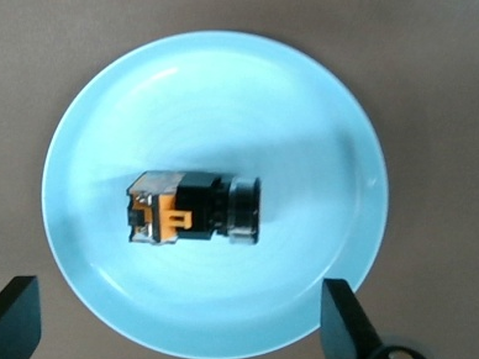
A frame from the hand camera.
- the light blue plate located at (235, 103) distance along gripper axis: 10.2 cm
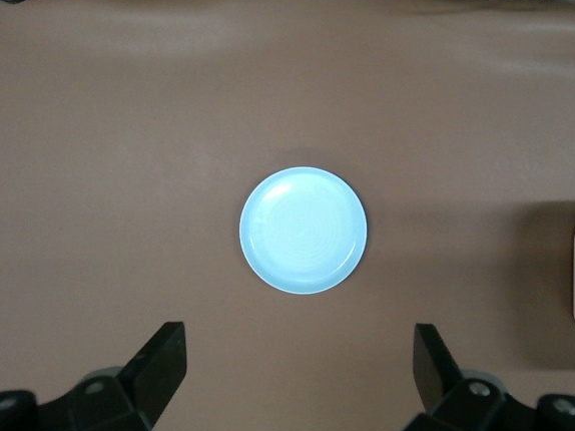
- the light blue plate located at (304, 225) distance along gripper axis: 41.5 cm
